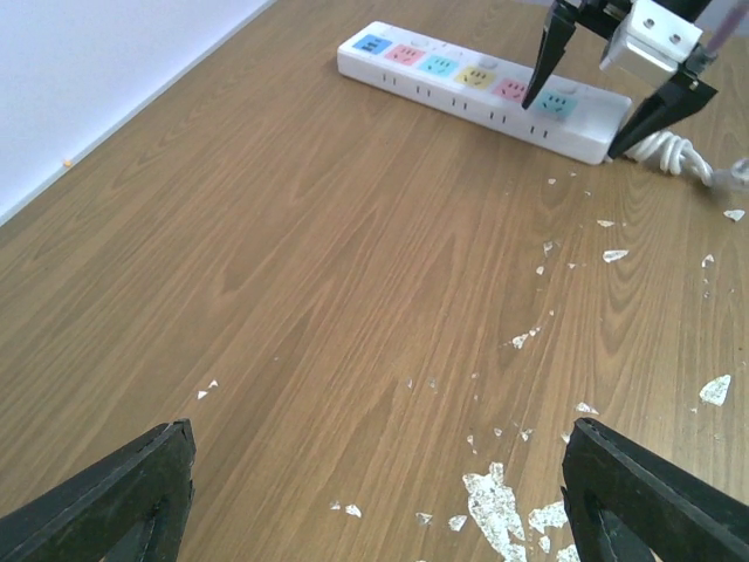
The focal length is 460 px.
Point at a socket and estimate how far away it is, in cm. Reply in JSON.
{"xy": [464, 82], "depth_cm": 45.3}
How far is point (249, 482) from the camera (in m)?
0.269
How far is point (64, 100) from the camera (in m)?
0.445
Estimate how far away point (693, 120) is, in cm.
45.7
